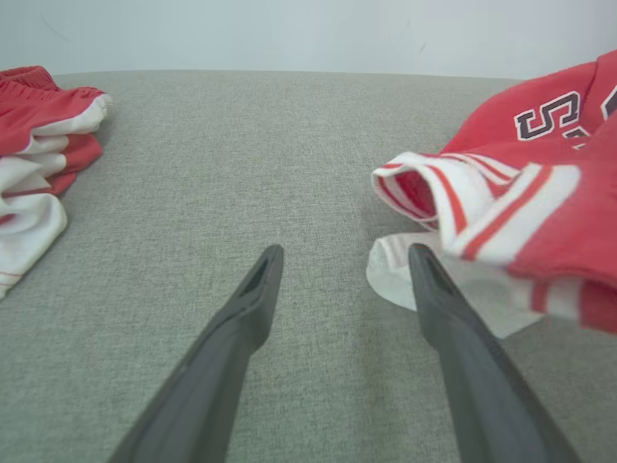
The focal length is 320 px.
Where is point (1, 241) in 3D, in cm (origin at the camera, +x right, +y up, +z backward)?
(-14.9, -0.5, -15.9)

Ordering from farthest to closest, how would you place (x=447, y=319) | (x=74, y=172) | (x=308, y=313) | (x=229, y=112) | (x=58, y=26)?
(x=58, y=26) > (x=229, y=112) > (x=74, y=172) > (x=308, y=313) > (x=447, y=319)

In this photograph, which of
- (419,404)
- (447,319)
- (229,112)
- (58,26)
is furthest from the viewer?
(58,26)

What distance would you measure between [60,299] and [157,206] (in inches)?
2.64

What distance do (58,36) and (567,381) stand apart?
2.393ft

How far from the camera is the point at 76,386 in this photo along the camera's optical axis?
12.9cm

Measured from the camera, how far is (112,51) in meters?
0.52

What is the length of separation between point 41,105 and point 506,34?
680mm

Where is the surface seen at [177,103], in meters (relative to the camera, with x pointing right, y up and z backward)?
(-0.117, 0.116, -0.295)

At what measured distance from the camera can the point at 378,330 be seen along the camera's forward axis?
140 mm

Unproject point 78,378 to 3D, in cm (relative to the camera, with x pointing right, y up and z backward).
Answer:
(-9.5, -6.1, -13.1)

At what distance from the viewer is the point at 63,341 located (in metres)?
0.14

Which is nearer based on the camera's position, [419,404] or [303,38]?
[419,404]

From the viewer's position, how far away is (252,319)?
0.08 m

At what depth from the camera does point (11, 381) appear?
0.428ft

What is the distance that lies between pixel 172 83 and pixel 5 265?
251mm

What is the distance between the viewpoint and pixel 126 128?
260mm

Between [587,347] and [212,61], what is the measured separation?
610 millimetres

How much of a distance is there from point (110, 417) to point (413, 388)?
122 millimetres

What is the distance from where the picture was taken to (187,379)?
0.07 m

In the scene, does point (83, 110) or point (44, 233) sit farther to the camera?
point (83, 110)

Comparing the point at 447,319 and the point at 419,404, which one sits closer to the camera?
the point at 447,319

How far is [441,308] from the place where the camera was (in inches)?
2.93
